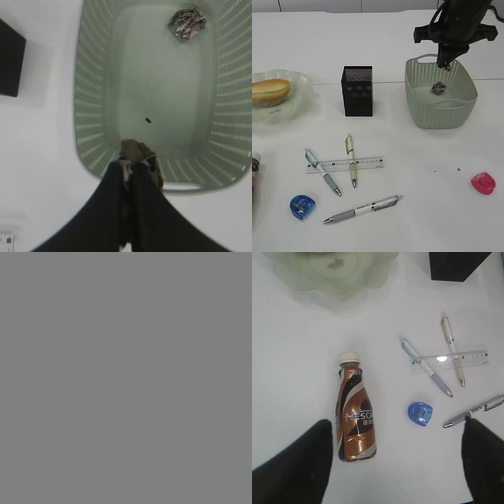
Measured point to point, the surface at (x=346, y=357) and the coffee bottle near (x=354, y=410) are 0.084 meters apart.
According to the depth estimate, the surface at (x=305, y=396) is 0.426 meters from the camera.
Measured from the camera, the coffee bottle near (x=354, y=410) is 0.382 meters away.
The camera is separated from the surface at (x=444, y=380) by 0.473 meters.
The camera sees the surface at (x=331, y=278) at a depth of 0.463 meters.
